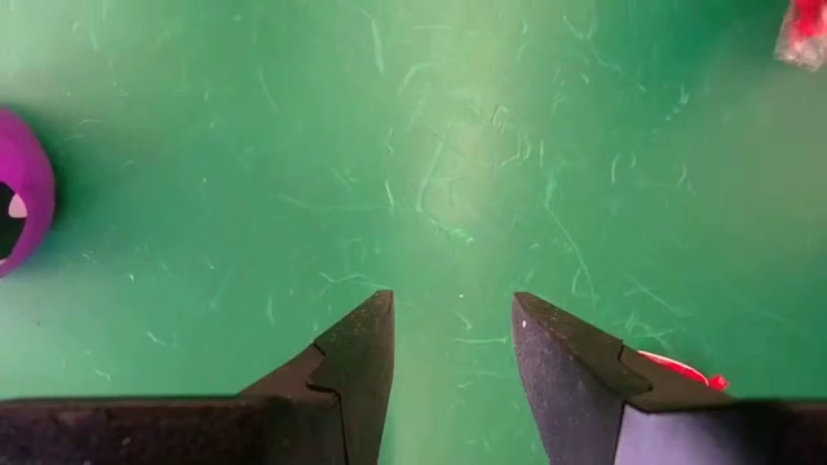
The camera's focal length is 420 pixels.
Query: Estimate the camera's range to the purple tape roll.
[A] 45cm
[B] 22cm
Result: [B] 22cm
